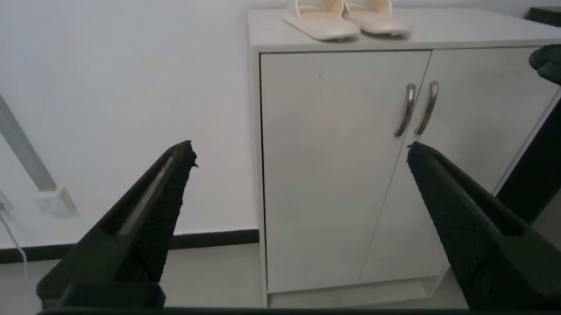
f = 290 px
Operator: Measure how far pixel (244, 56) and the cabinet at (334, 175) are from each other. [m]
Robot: 0.317m
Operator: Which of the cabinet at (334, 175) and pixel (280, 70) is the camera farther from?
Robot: the cabinet at (334, 175)
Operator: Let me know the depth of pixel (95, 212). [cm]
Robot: 78.0cm
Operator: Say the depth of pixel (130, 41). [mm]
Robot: 565mm
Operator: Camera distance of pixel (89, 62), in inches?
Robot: 22.6in
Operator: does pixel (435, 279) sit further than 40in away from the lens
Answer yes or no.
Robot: no
